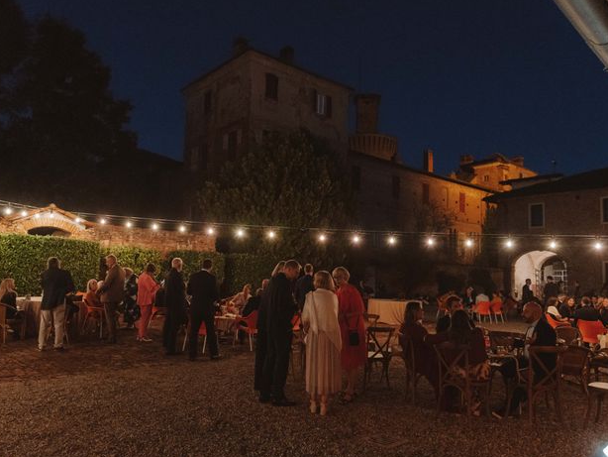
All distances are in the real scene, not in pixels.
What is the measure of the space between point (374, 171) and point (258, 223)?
1247 cm

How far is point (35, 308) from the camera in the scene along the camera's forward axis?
9812mm

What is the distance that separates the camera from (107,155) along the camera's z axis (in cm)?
2572

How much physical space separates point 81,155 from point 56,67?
443 centimetres

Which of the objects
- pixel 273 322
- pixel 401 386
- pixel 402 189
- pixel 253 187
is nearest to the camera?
pixel 273 322

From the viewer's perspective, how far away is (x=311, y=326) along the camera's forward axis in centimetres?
533

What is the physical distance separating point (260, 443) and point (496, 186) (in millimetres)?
43640

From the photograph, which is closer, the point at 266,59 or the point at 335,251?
the point at 335,251

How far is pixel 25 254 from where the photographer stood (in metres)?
13.0

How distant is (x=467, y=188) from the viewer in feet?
111

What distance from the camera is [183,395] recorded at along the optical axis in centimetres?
592

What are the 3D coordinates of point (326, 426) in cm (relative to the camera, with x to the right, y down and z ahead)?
(22, 196, 487)

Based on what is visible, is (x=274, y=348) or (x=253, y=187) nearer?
(x=274, y=348)

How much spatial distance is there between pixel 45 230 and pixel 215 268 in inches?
216

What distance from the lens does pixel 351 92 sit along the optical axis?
87.9 ft

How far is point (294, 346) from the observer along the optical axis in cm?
997

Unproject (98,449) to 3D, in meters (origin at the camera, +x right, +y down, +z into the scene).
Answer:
(-1.72, 1.85, 4.11)

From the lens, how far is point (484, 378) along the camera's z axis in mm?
5387

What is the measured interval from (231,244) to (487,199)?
14586mm

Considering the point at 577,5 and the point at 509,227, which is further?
the point at 509,227

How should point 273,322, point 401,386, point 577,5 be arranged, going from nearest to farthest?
point 577,5
point 273,322
point 401,386

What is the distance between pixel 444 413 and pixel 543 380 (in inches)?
43.6

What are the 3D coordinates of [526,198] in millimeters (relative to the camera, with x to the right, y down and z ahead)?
(11194, -1498, 24947)
